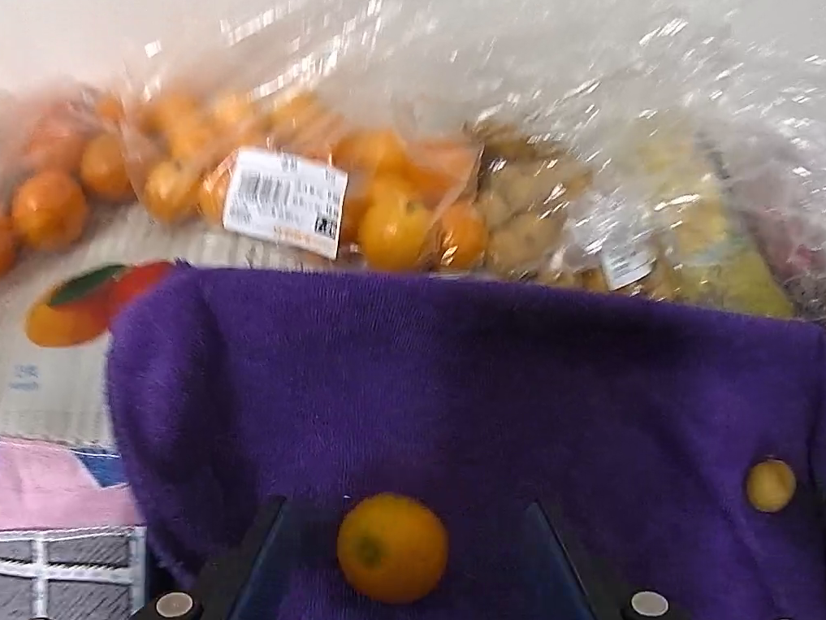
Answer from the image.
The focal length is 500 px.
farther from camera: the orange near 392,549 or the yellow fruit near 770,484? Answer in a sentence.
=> Of the orange near 392,549 and the yellow fruit near 770,484, the one sitting further away is the yellow fruit.
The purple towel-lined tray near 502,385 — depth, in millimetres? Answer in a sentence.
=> Seen from the camera, the purple towel-lined tray near 502,385 lies at a depth of 194 millimetres.
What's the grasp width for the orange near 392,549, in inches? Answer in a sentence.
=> The estimated width of the orange near 392,549 is 1.4 inches.
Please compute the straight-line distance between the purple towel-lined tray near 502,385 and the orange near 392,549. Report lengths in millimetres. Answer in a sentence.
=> The straight-line distance between the purple towel-lined tray near 502,385 and the orange near 392,549 is 82 millimetres.
